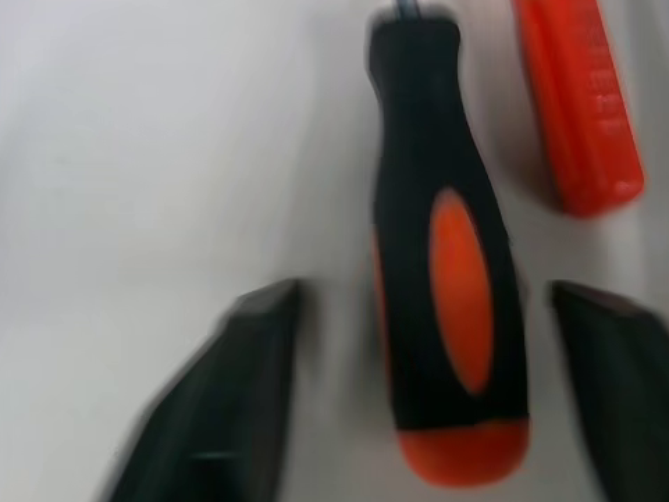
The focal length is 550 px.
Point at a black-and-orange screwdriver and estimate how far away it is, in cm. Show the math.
Position in the image: (444, 310)
Endpoints: (373, 217), (497, 202)
Size in the image = √((497 - 373)² + (217 - 202)²) = 125 px
Physical size ≈ 2.2 cm
Depth = focal length · physical size / size in the image = 550 · 2.2 / 125 = 9.7 cm
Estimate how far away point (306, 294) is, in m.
0.108
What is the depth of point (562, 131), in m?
0.108
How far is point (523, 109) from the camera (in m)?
0.119
